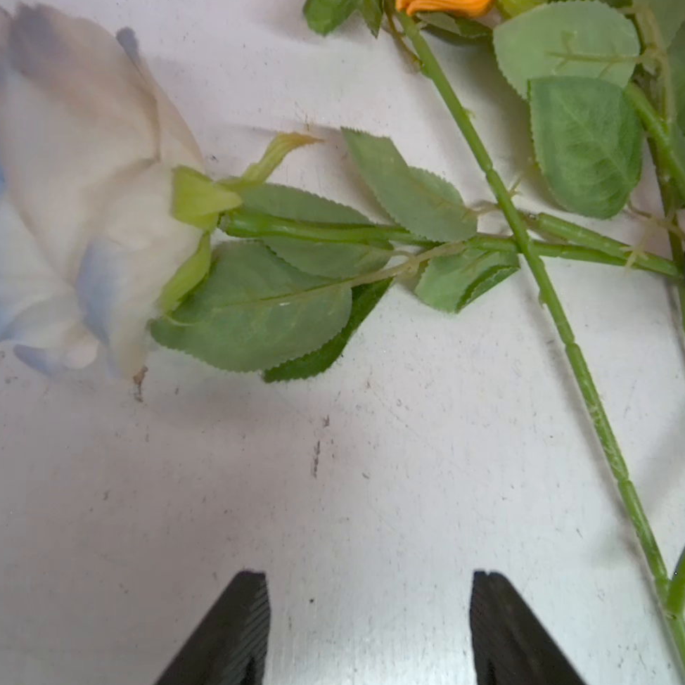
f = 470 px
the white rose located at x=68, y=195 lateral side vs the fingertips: left
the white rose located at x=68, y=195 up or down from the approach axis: up
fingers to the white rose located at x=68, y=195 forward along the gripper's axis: 2.7 centimetres
